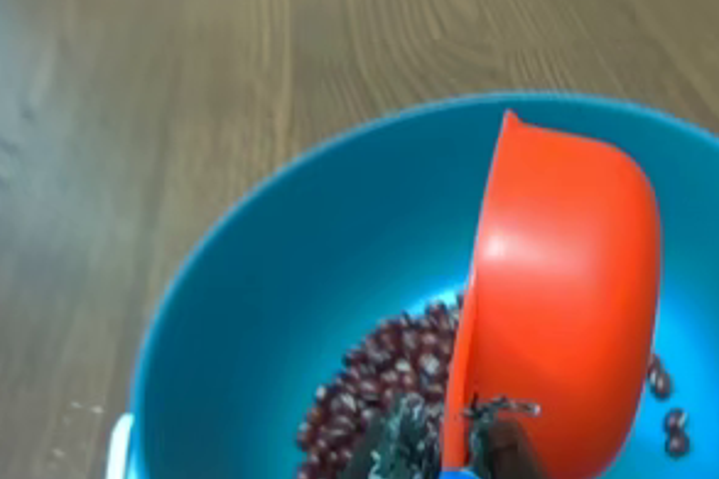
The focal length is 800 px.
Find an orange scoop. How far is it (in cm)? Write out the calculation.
Pixel: (563, 278)
Endpoints: (471, 289), (651, 325)
Size in the image = √((651 - 471)² + (325 - 289)²) = 184 px
True size ≈ 3.0 cm
Depth = focal length × true size / size in the image = 800 × 3.0 / 184 = 13.0 cm
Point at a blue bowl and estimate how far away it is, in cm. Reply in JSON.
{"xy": [344, 241], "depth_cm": 25.6}
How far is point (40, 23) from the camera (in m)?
0.595
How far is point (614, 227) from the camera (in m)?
0.128
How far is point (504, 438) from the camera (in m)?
0.084
